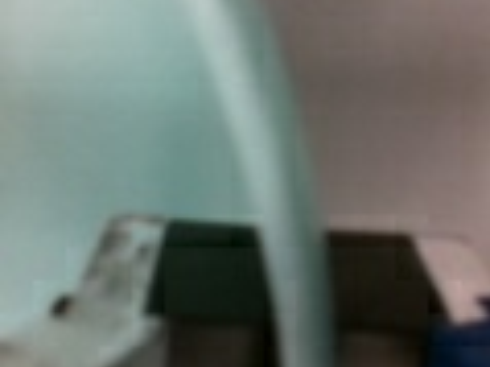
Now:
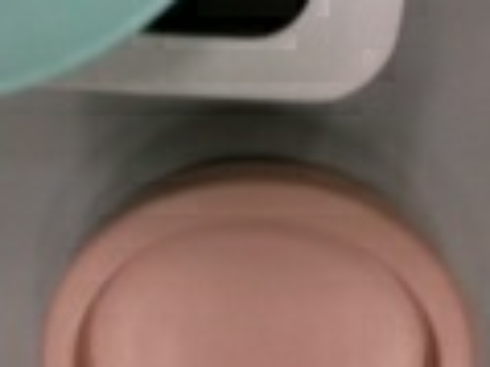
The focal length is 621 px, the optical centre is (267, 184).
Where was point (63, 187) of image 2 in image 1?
out of view
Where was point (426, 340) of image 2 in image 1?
out of view
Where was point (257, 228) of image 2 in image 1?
out of view
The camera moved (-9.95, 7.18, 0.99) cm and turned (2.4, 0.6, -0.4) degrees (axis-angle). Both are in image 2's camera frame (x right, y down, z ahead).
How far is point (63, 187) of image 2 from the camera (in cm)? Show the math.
Same point in image 1: out of view, so can't triangulate
Estimated depth ≈ 19.4 cm
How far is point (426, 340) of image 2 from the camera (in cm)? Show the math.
Same point in image 1: out of view, so can't triangulate
Estimated depth ≈ 20.2 cm
